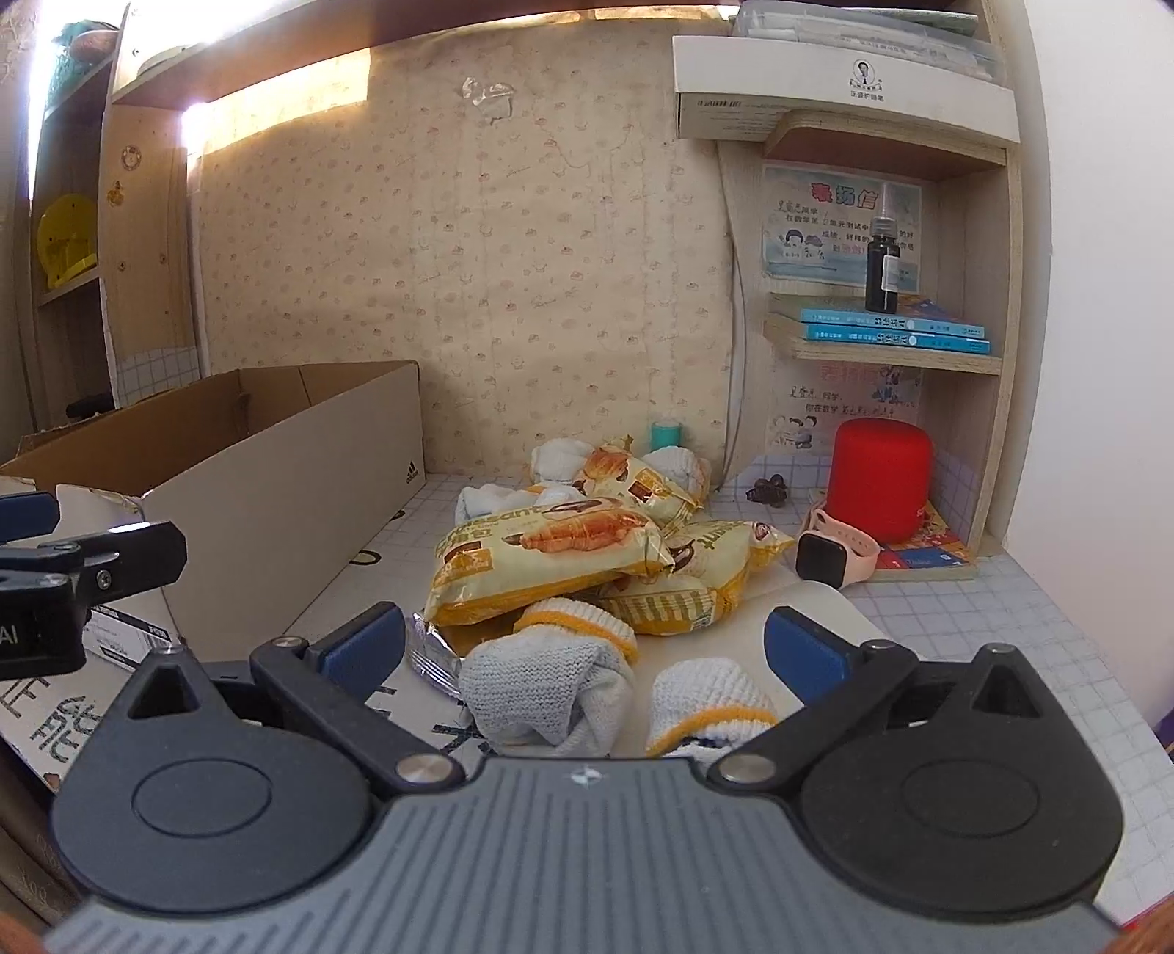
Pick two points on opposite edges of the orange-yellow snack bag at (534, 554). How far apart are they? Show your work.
Physical size: about 10.9 cm
Edge pixels: (432, 582), (654, 523)
Size in the image = sqrt((654 - 432)^2 + (582 - 523)^2) = 230 px
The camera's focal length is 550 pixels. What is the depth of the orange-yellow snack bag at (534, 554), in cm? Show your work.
Depth = focal length * physical size / size in the image = 550 * 10.9 / 230 = 26.1 cm
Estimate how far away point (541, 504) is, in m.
0.320
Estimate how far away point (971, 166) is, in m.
0.263
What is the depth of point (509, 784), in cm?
5.3
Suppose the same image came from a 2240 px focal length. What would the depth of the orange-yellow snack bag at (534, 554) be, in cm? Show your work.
Depth = focal length * physical size / size in the image = 2240 * 10.9 / 230 = 106.2 cm
